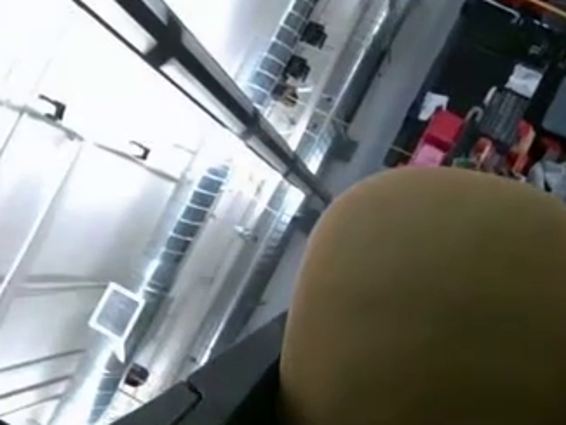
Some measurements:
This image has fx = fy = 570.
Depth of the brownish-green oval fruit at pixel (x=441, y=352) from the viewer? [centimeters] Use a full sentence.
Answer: The distance from the camera to the brownish-green oval fruit at pixel (x=441, y=352) is 7.1 centimeters.
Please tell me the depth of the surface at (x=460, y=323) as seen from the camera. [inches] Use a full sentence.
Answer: The surface at (x=460, y=323) lies at roughly 2.8 inches from the camera.
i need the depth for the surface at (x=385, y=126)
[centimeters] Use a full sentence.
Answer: The distance from the camera to the surface at (x=385, y=126) is 515.6 centimeters.
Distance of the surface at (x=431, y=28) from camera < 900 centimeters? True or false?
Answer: true
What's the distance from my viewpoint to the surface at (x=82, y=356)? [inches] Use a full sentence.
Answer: The range from the camera to the surface at (x=82, y=356) is 177.8 inches.
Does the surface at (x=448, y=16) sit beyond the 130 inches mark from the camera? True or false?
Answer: true
